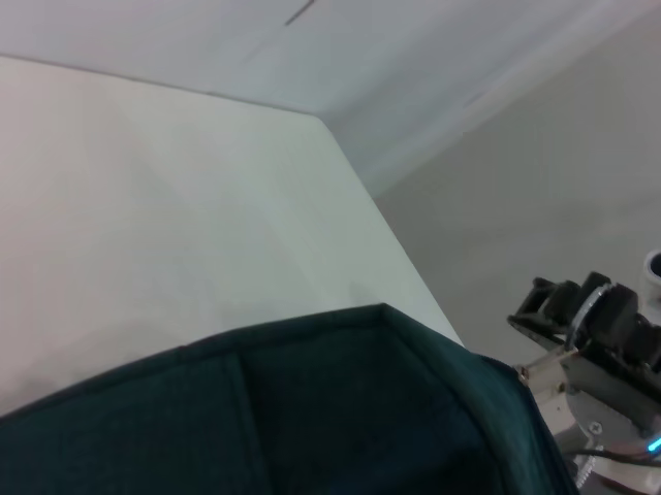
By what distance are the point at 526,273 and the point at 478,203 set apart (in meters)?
0.213

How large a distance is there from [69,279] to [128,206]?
8.9 centimetres

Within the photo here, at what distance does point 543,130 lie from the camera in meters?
1.504

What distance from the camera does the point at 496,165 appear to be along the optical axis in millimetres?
1547

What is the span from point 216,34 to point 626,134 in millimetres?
1226

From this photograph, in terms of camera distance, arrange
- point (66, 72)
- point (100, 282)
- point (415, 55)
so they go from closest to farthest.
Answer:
1. point (100, 282)
2. point (66, 72)
3. point (415, 55)

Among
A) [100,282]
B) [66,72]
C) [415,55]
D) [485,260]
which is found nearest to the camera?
[100,282]

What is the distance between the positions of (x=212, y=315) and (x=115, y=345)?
9.4 centimetres

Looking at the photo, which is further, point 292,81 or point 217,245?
point 292,81

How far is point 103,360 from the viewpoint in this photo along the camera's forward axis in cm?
35.4

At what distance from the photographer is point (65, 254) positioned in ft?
1.225

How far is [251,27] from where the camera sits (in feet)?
1.766

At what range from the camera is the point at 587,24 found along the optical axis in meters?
1.178

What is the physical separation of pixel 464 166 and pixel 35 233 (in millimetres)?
1322

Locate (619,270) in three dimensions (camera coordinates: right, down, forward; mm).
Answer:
(710, 49, 1530)

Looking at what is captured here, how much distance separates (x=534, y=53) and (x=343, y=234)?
67.2cm

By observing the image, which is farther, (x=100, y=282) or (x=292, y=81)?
(x=292, y=81)

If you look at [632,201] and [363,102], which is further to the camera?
[632,201]

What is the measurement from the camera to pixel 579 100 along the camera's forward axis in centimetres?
147.1

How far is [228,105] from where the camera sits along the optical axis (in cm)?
63.5

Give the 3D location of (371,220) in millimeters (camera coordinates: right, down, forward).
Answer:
(61, -39, 810)

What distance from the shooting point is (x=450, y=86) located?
1051 millimetres

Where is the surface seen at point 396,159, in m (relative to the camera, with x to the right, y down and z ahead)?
(0.155, -0.197, 1.357)
